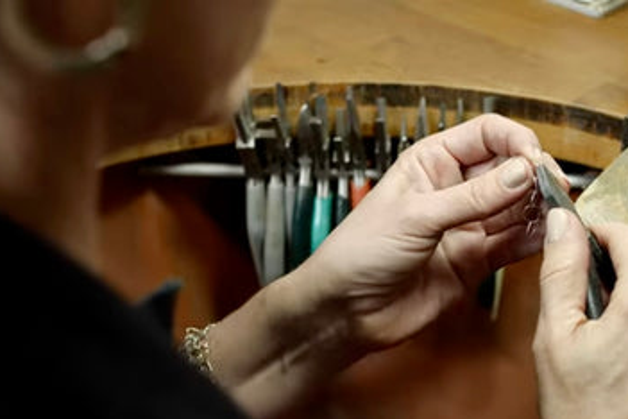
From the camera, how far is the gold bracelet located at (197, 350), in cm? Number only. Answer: 90.1
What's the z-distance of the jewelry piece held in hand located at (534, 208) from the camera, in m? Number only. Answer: 0.866
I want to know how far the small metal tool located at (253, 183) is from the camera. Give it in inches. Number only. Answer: 40.3
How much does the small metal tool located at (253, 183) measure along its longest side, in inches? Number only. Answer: 5.0
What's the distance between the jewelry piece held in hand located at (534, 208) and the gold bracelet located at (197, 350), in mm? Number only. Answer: 223
